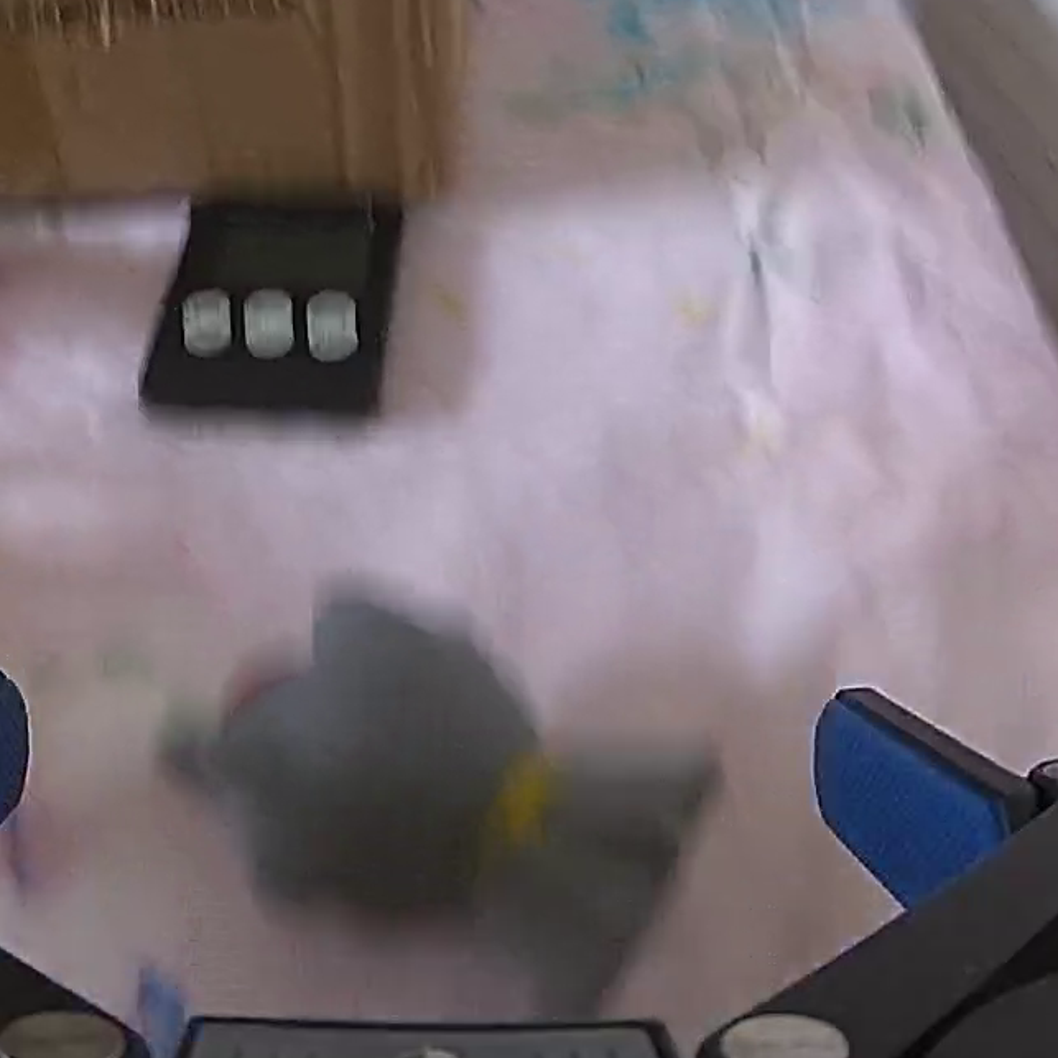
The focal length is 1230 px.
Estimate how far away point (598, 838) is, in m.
0.16
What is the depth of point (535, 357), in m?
0.27
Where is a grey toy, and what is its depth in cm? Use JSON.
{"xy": [389, 782], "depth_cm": 16.5}
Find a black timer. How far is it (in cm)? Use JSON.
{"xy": [280, 306], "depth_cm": 27.2}
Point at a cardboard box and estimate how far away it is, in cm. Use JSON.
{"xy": [288, 46], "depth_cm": 26.8}
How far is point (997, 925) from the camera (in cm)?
6.6
